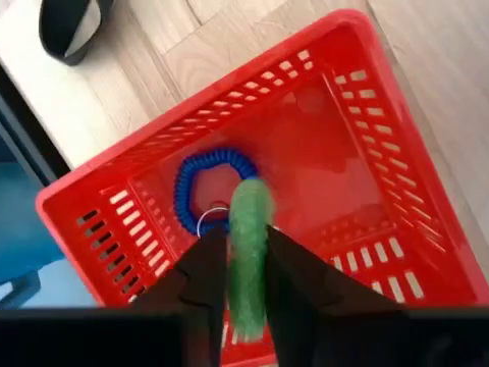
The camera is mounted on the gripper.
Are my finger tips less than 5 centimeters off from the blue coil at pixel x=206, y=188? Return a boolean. false
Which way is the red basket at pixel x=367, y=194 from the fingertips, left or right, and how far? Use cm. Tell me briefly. Best guess: 6.6 centimeters to the right.
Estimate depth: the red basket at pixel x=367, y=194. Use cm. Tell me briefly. 16.4 centimeters or so.
